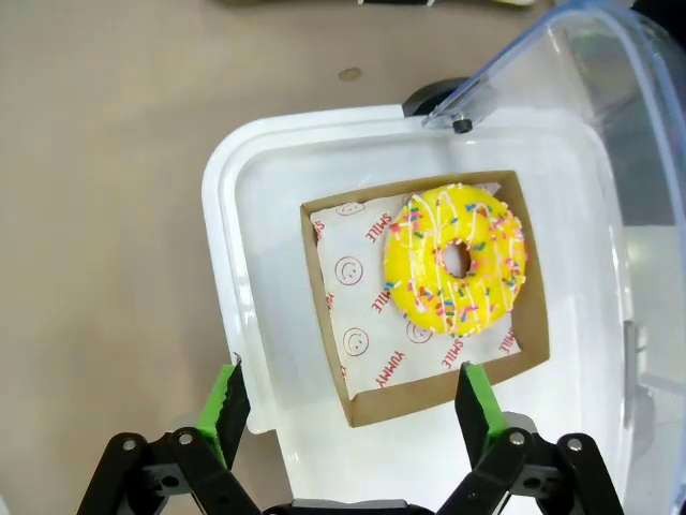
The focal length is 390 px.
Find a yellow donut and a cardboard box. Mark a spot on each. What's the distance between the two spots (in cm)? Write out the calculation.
Yellow donut: pixel (456, 214), depth ~ 21.9 cm
Cardboard box: pixel (379, 405), depth ~ 22.8 cm
Offset in the image plane ~ 12.3 cm
Depth offset = 22.8 - 21.9 = 0.9 cm
Straight-line distance = sqrt(offset in the image plane**2 + depth offset**2) = sqrt(12.3**2 + 0.9**2) = 12.3 cm
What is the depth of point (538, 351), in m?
0.24
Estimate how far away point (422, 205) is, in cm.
21.8
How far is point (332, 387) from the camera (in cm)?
23.8
